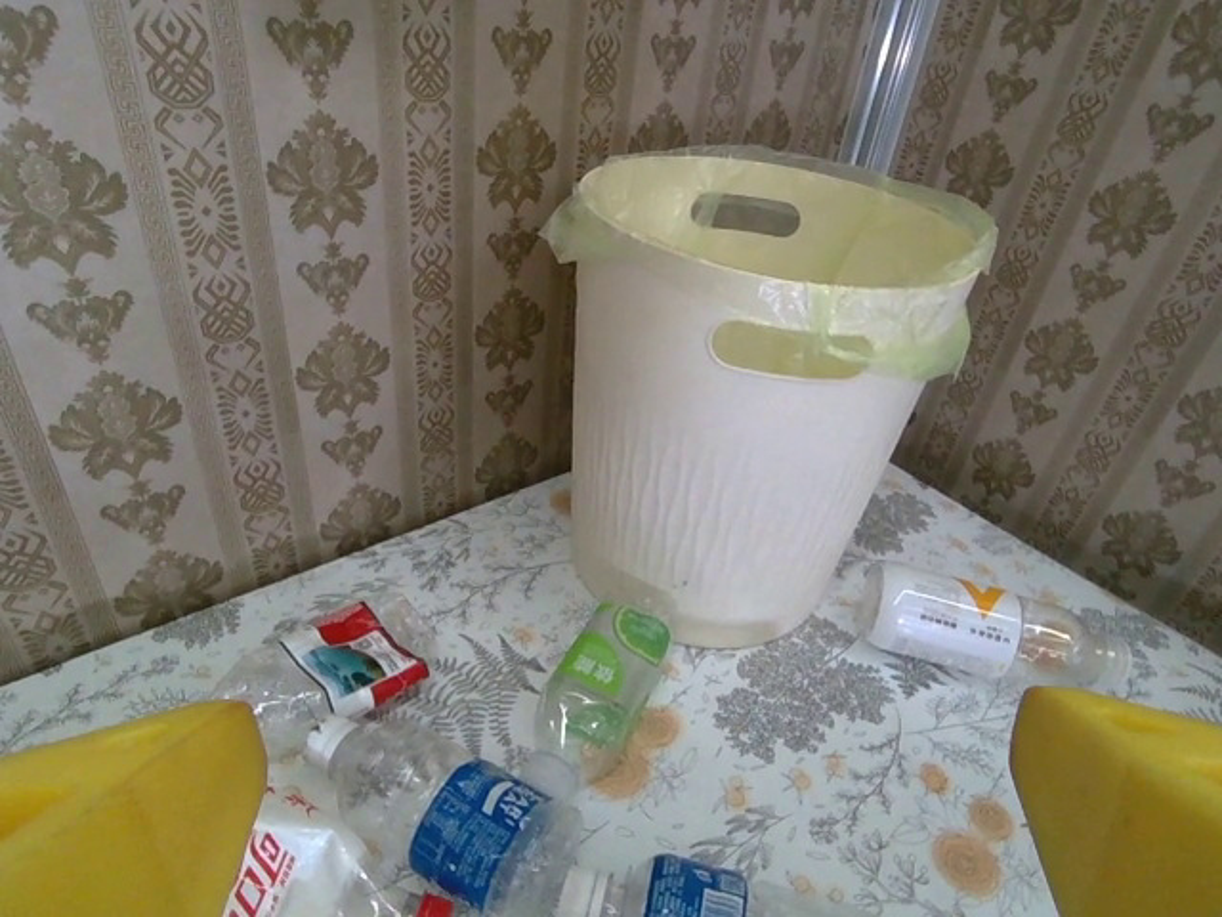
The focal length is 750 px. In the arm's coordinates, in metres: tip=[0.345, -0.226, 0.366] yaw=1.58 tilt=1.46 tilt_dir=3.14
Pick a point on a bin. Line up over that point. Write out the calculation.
Bin: at (770, 297)
Where the gripper would land: below the image
Gap right in the image ≈ 0.082 m
Gap up in the image ≈ 0.307 m
Image right, in the arm's axes = (cos(yaw), sin(yaw)) = (cos(1.58), sin(1.58)) = (-0.009, 1.000)
Image up, in the arm's axes = (-sin(yaw), cos(yaw)) = (-1.000, -0.009)
Move = gap right × image right + gap up × image up = 0.082 × (-0.009, 1.000) + 0.307 × (-1.000, -0.009) = (-0.308, 0.079) m
Goal = tip + move = (0.345, -0.226) + (-0.308, 0.079) = (0.037, -0.147) m
Distance to move = √((-0.308)² + 0.079²) = 0.318 m
Already lined up (within 0.02 m)? 0.318 ≥ 0.02, so no
